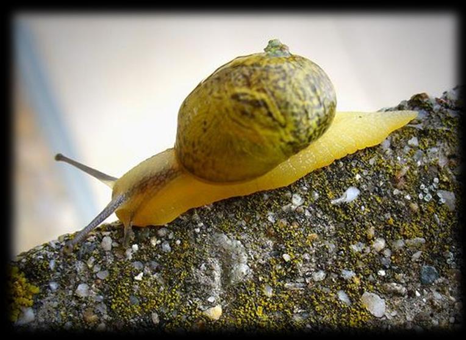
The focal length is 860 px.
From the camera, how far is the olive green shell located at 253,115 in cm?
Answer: Its depth is about 9.9 centimeters.
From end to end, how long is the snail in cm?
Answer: 4.4 centimeters.
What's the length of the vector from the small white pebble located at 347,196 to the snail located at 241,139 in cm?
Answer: It comes to 1.6 centimeters.
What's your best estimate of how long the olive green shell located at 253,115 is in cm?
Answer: 2.0 centimeters or so.
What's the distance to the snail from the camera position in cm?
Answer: 9.9 centimeters from the camera.
